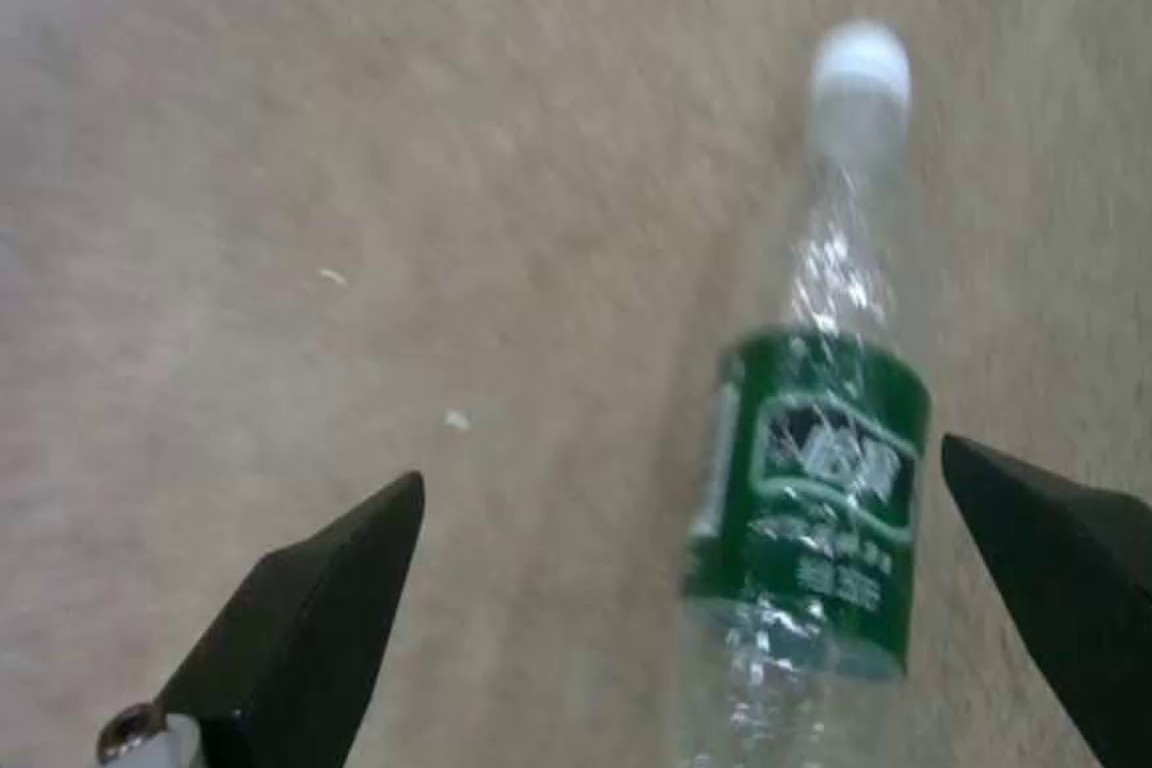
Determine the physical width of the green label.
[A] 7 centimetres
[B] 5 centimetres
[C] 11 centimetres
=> [B] 5 centimetres
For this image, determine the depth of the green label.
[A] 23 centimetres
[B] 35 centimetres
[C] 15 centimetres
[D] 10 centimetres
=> [C] 15 centimetres
